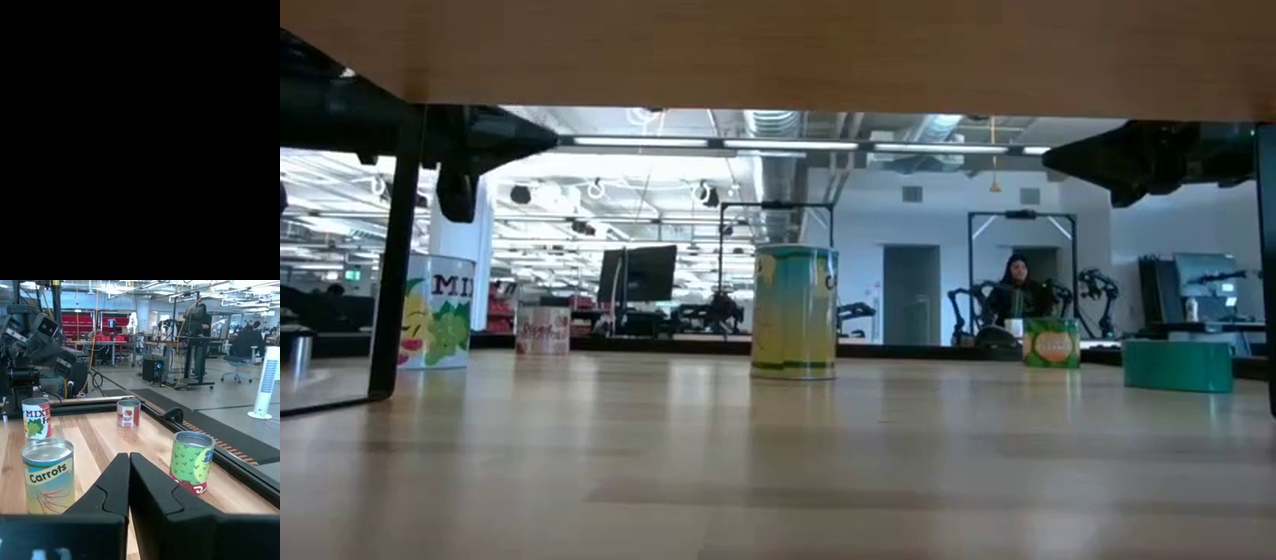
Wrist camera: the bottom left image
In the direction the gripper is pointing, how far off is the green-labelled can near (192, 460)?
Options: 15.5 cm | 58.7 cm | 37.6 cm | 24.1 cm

24.1 cm

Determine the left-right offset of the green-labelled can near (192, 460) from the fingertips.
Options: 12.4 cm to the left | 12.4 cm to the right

12.4 cm to the right

